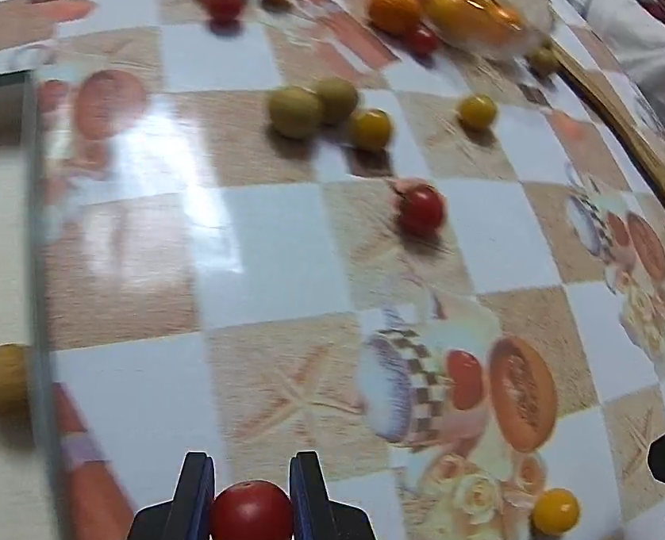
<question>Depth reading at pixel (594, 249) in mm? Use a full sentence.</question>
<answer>The z-distance from the camera to pixel (594, 249) is 274 millimeters.</answer>
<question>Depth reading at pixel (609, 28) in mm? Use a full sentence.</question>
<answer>The z-distance from the camera to pixel (609, 28) is 885 millimeters.</answer>
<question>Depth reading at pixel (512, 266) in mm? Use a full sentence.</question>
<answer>The z-distance from the camera to pixel (512, 266) is 244 millimeters.</answer>
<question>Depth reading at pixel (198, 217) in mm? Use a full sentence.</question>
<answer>The z-distance from the camera to pixel (198, 217) is 206 millimeters.</answer>
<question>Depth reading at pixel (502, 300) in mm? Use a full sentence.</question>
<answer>The z-distance from the camera to pixel (502, 300) is 232 millimeters.</answer>
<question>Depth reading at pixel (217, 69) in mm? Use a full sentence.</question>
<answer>The z-distance from the camera to pixel (217, 69) is 253 millimeters.</answer>
